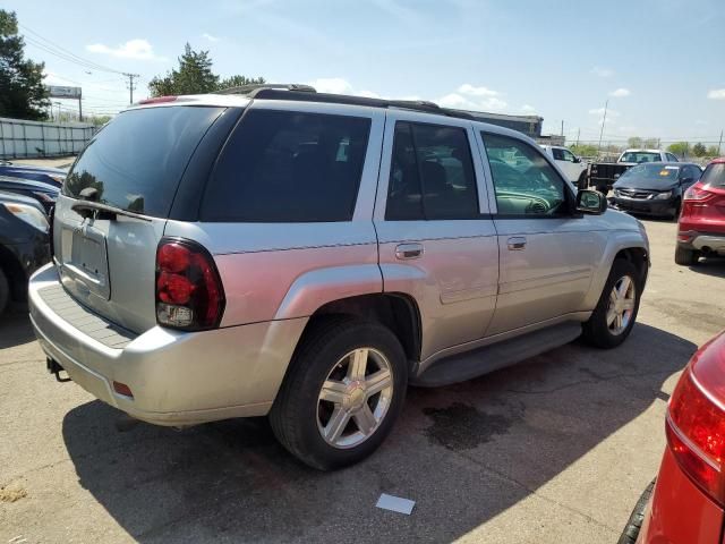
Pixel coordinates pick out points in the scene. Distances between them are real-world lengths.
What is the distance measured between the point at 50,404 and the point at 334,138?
2.51 metres

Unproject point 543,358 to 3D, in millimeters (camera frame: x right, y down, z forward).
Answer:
(1544, 741, 4777)

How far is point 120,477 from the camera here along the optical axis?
111 inches

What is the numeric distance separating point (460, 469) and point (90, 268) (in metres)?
2.20

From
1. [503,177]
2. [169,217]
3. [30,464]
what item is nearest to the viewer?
[169,217]

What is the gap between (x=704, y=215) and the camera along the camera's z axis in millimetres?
8297

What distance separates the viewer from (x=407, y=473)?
9.75 ft

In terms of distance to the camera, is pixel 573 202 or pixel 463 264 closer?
pixel 463 264

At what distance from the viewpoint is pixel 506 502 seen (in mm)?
2760

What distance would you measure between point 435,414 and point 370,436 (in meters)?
0.74

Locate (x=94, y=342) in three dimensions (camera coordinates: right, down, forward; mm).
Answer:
(-1212, 320, 2529)

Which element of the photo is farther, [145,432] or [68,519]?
[145,432]

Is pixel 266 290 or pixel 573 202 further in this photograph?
pixel 573 202

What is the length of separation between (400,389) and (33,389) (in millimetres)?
2523

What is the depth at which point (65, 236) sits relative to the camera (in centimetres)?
309

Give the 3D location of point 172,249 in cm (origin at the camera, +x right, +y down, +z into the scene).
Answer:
(-78, -9, 230)

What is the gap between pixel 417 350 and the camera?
328 cm

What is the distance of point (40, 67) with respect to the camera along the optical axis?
50.2 meters

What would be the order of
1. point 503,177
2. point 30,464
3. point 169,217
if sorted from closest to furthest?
point 169,217 → point 30,464 → point 503,177

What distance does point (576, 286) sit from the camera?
4.33m

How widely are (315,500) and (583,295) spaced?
2809 millimetres

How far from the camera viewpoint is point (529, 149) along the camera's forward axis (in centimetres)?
412

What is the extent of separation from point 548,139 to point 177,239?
142ft
